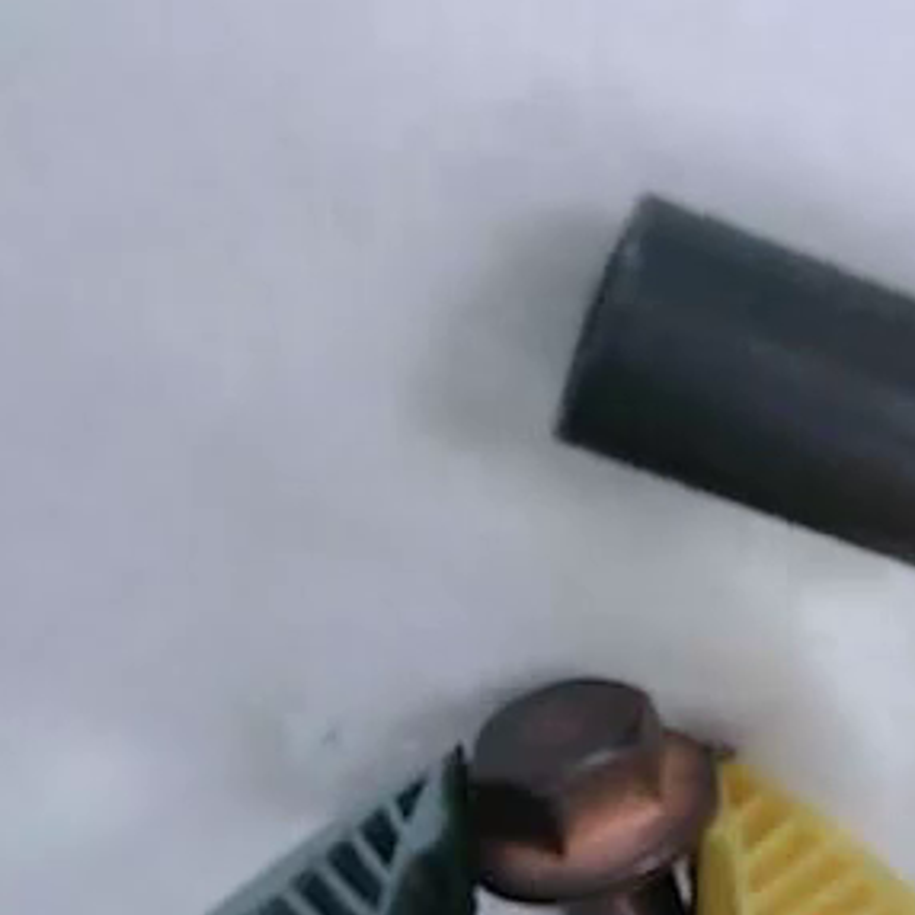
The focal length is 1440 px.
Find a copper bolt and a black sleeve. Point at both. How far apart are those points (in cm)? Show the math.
Copper bolt: at (590, 788), depth ≈ 11.1 cm
Black sleeve: at (830, 388), depth ≈ 9.7 cm
Offset across the image ≈ 3.3 cm
Depth offset = 11.1 - 9.7 = 1.4 cm
Distance = sqrt(offset across the image^2 + depth offset^2) = sqrt(3.3^2 + 1.4^2) = 3.6 cm
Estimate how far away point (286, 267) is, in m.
0.107
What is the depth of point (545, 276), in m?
0.107
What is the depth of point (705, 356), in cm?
9.6
